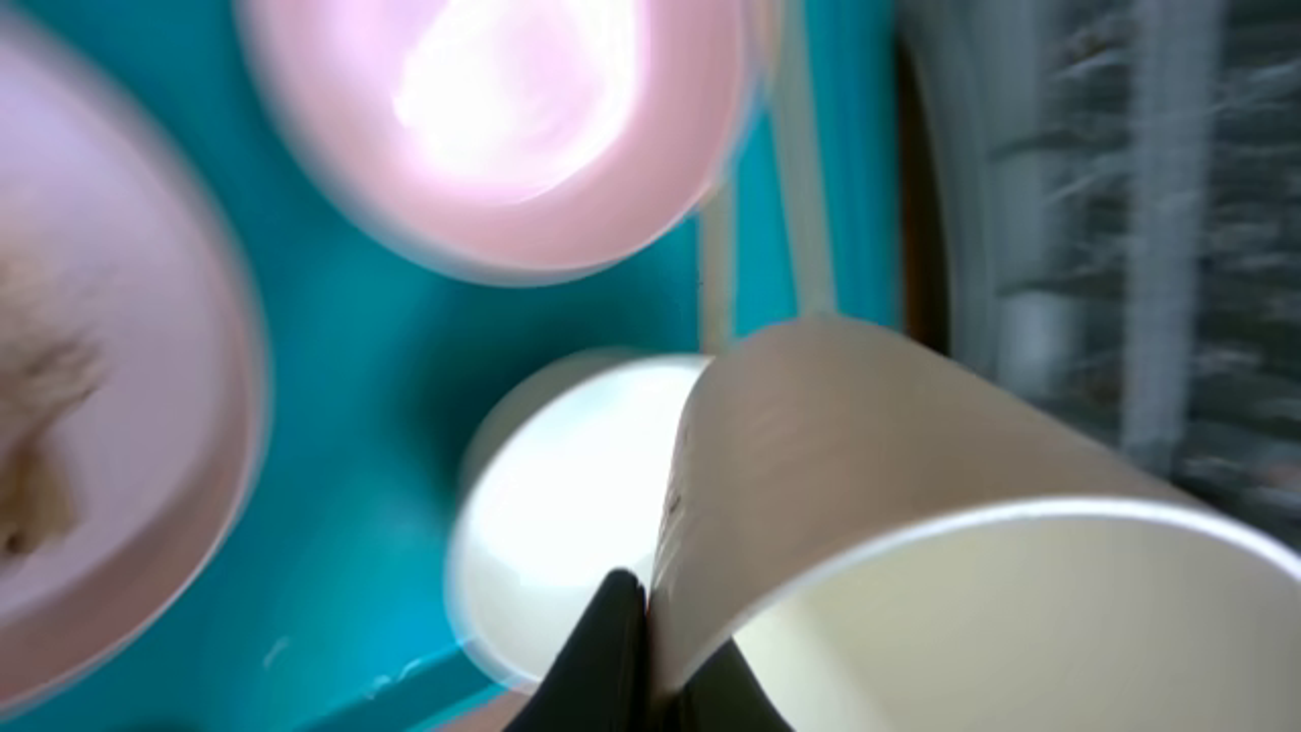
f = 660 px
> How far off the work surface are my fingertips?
135mm
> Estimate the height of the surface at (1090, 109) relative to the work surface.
68mm
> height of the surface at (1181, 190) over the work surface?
90mm
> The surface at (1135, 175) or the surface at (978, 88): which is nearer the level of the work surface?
the surface at (978, 88)
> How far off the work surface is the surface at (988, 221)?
33mm
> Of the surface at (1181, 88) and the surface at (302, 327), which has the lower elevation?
the surface at (302, 327)
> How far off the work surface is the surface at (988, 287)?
31mm
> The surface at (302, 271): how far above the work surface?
0mm
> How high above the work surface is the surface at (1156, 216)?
85mm
